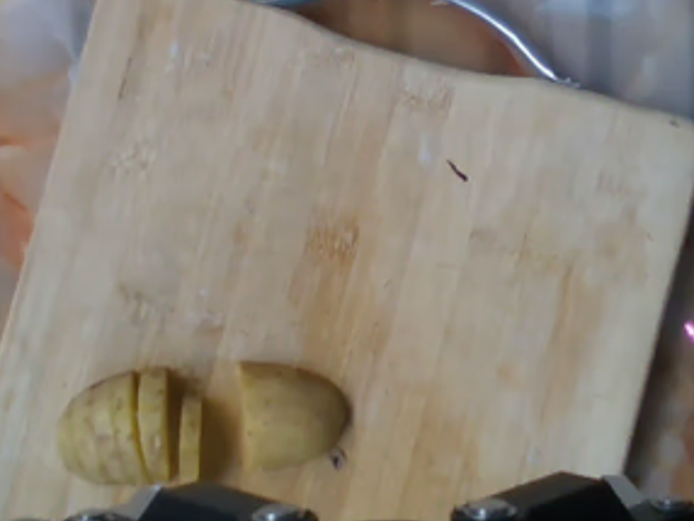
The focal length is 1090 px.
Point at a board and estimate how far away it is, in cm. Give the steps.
Position in the image: (345, 209)
Opposite edges: (26, 259), (631, 421)
Span in pixels = √((631 - 26)² + (421 - 259)²) = 626 px
Real span ≈ 23.1 cm
Distance from the camera = focal length · real span / span in pixels = 1090 · 23.1 / 626 = 40.2 cm
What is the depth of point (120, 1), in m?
0.40
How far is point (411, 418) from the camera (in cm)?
40.5
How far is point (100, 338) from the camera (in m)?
0.40
